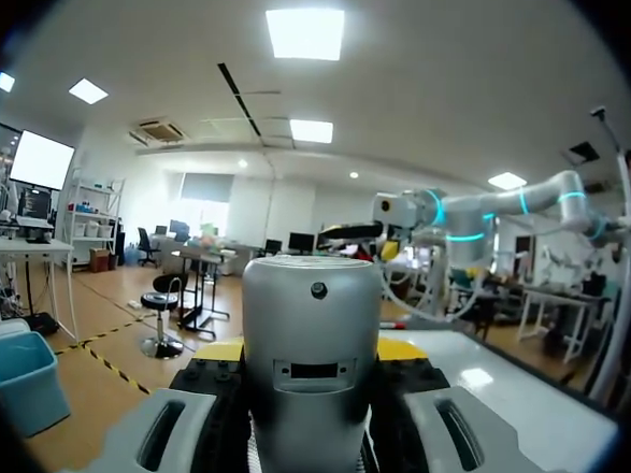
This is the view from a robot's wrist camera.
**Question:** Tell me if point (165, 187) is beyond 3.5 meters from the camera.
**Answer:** Yes

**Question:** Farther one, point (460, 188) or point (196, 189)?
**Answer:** point (196, 189)

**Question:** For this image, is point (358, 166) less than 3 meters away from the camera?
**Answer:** No

